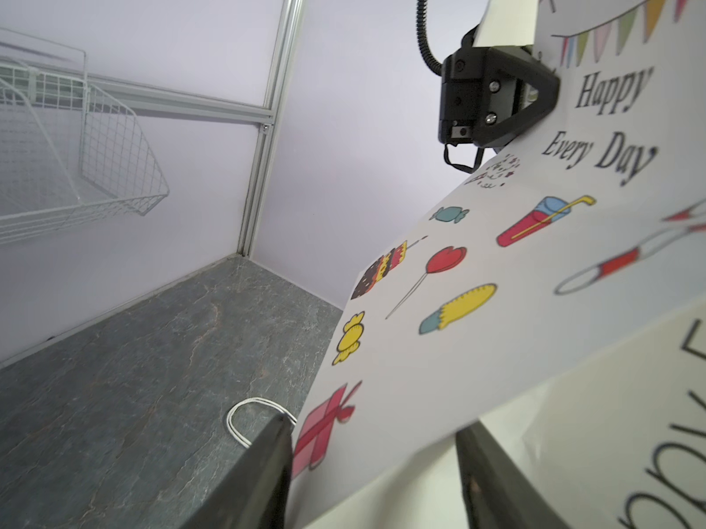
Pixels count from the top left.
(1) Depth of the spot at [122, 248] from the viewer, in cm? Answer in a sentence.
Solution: In camera coordinates, the spot at [122, 248] has a depth of 58.6 cm.
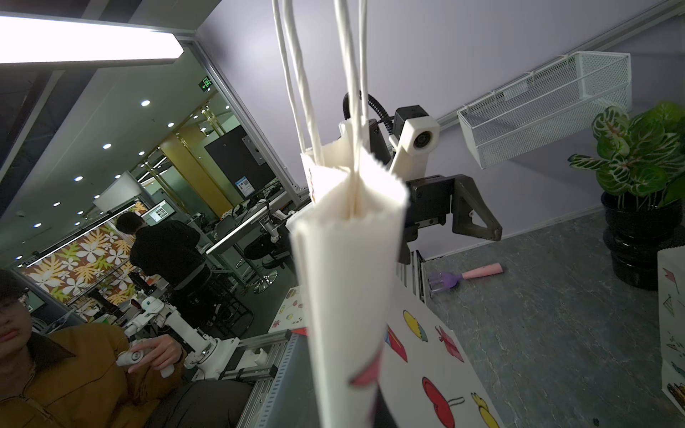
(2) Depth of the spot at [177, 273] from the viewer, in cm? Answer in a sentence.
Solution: In camera coordinates, the spot at [177, 273] has a depth of 229.4 cm.
